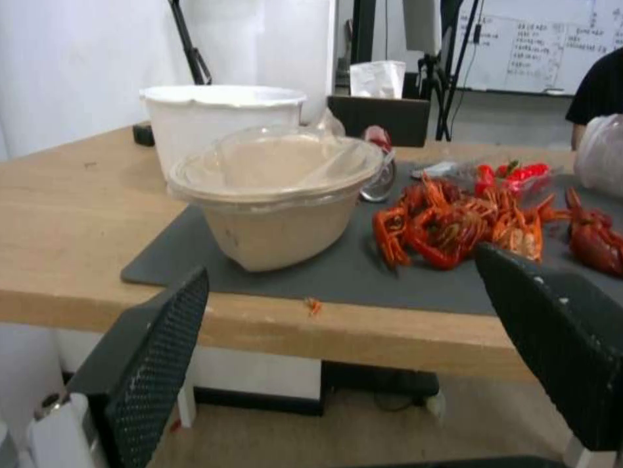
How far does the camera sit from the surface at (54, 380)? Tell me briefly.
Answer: It's about 112.8 centimetres away.
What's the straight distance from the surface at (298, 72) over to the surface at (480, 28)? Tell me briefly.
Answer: About 224.8 centimetres apart.
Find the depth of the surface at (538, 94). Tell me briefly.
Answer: Looks like 250.1 centimetres.
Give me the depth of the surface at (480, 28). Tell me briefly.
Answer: That's 238.2 centimetres.
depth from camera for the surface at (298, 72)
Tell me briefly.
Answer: Looks like 76.5 centimetres.
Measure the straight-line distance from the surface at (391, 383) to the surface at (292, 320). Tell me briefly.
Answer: It's about 111.7 centimetres.
